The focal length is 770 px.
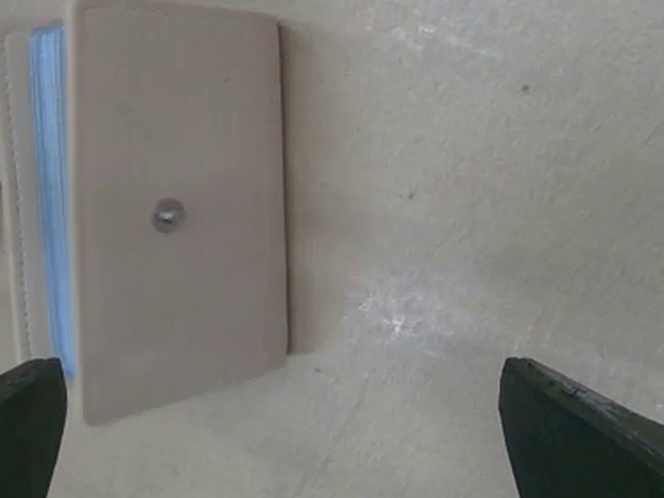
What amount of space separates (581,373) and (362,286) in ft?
0.213

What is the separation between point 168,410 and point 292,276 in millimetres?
75

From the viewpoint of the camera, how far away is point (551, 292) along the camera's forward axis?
0.204 meters

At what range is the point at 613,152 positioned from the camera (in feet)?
0.629

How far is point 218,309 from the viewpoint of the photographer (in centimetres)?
21.9

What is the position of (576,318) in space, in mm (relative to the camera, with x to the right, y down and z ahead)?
(63, 18, 202)

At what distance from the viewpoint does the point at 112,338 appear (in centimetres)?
19.5

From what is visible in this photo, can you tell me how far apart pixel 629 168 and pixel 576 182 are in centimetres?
1.3

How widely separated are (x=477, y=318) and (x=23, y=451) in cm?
13.1

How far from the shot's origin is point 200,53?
20.4 cm

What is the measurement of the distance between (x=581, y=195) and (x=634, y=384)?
0.163 feet

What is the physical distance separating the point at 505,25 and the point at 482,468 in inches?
4.79

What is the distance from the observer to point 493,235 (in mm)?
209

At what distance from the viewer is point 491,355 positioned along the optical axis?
0.214 m

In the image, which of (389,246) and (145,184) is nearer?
(145,184)

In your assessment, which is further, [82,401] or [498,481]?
[498,481]

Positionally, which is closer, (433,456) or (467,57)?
(467,57)

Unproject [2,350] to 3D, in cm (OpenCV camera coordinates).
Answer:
(-13.6, 4.2, 30.9)

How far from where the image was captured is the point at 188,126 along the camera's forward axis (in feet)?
0.667

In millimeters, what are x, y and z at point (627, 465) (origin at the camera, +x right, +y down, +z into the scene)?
(36, 26, 94)

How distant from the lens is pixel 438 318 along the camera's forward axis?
8.65 inches
